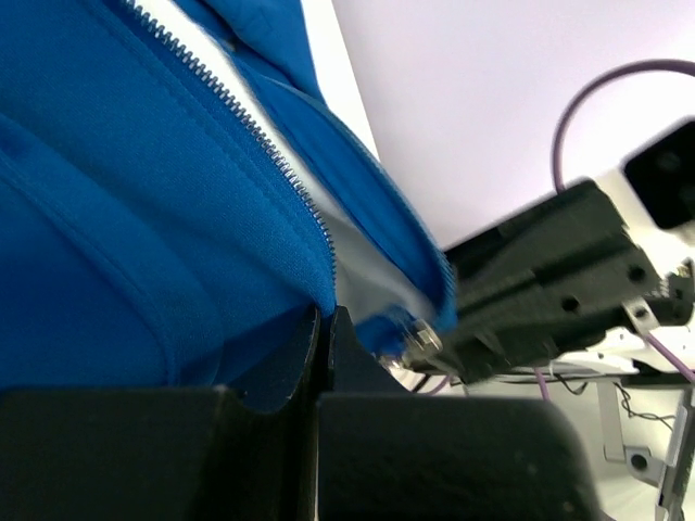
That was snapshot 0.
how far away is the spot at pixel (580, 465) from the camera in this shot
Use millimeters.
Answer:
approximately 31 mm
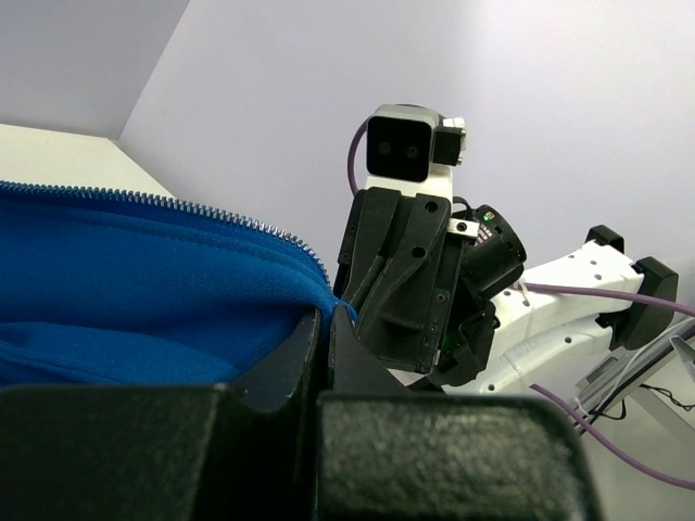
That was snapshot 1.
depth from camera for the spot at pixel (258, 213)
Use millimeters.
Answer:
approximately 801 mm
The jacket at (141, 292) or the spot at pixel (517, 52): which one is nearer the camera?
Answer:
the jacket at (141, 292)
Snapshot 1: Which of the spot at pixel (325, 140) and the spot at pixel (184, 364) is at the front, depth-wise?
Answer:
the spot at pixel (184, 364)
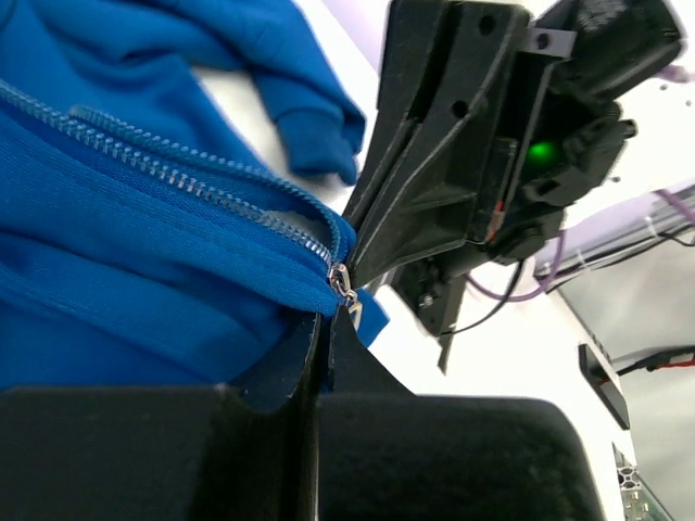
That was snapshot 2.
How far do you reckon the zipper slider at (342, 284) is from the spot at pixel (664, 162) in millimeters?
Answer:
approximately 332 mm
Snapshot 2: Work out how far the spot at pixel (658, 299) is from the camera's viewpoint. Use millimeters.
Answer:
approximately 836 mm
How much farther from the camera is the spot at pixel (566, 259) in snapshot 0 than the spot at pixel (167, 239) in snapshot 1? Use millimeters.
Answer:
51 mm
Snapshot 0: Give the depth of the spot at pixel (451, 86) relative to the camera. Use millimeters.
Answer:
approximately 619 mm
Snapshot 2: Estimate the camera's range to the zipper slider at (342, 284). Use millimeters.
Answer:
approximately 148 mm
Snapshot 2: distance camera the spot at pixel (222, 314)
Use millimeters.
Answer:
approximately 142 mm
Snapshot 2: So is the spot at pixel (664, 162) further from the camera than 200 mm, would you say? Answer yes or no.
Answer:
yes
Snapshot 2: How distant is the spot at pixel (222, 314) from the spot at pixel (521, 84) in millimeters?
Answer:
approximately 159 mm
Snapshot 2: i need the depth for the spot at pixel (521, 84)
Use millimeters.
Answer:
approximately 186 mm
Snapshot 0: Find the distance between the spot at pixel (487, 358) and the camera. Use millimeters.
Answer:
approximately 211 mm
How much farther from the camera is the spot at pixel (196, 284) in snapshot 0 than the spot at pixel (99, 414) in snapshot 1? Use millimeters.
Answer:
105 mm
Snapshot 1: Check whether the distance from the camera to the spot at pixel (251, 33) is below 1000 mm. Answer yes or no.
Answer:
yes
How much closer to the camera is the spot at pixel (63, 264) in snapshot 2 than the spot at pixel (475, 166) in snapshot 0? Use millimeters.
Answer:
521 mm
